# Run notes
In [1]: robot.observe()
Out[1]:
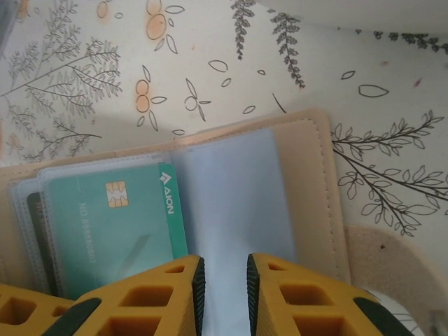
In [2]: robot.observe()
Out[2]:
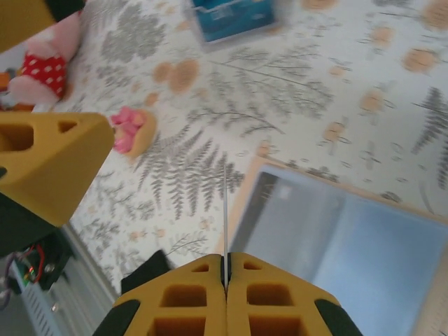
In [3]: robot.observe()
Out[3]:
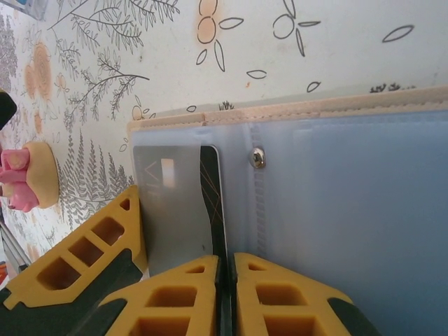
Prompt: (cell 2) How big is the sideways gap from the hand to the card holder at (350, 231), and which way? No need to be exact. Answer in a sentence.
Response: The TCP must translate sideways to align with the card holder at (350, 231), by 0.09 metres to the right.

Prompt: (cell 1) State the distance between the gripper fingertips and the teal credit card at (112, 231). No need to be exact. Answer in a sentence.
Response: The gap between the jaw tips and the teal credit card at (112, 231) is about 0.06 metres.

